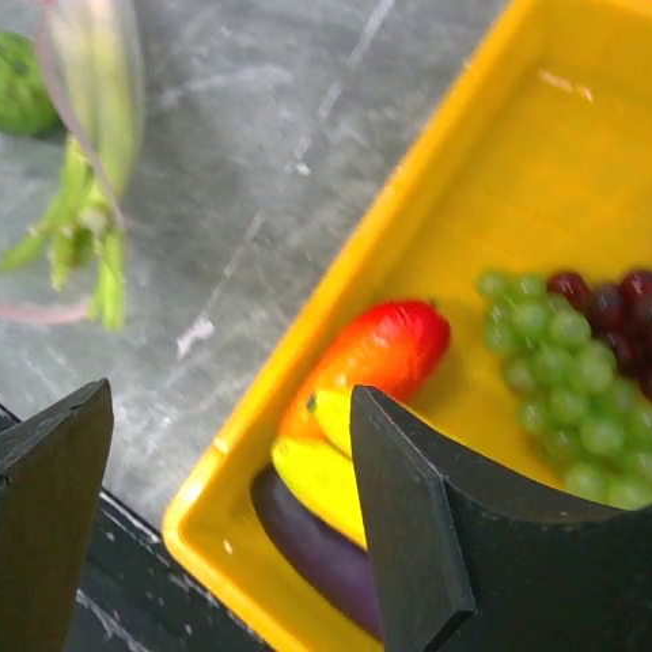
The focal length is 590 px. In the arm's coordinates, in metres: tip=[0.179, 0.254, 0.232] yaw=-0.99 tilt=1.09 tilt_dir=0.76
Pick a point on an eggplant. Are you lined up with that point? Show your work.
Eggplant: pixel (325, 557)
Spot straight below the gripper: (332, 414)
Error right in the image ≈ -0.018 m
Error up in the image ≈ -0.071 m
Image right, in the arm's axes = (cos(yaw), sin(yaw)) = (cos(-0.99), sin(-0.99)) = (0.549, -0.836)
Image up, in the arm's axes = (-sin(yaw), cos(yaw)) = (0.836, 0.549)
Move = error right · image right + error up · image up = -0.018 · (0.549, -0.836) + (-0.071) · (0.836, 0.549) = (-0.069, -0.024) m
Goal = tip + move = (0.179, 0.254) + (-0.069, -0.024) = (0.110, 0.230) m
Length of the move = √((-0.069)² + (-0.024)²) = 0.073 m
Lined up (within 0.02 m)? 0.073 ≥ 0.02, so no
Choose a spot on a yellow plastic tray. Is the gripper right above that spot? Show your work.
Yellow plastic tray: pixel (561, 173)
Spot straight below the gripper: (332, 414)
Error right in the image ≈ 0.118 m
Error up in the image ≈ 0.140 m
Image right, in the arm's axes = (cos(yaw), sin(yaw)) = (cos(-0.99), sin(-0.99)) = (0.549, -0.836)
Image up, in the arm's axes = (-sin(yaw), cos(yaw)) = (0.836, 0.549)
Move = error right · image right + error up · image up = 0.118 · (0.549, -0.836) + 0.140 · (0.836, 0.549) = (0.182, -0.022) m
Goal = tip + move = (0.179, 0.254) + (0.182, -0.022) = (0.361, 0.232) m
Length of the move = √(0.182² + (-0.022)²) = 0.183 m
Lined up (within 0.02 m)? 0.183 ≥ 0.02, so no
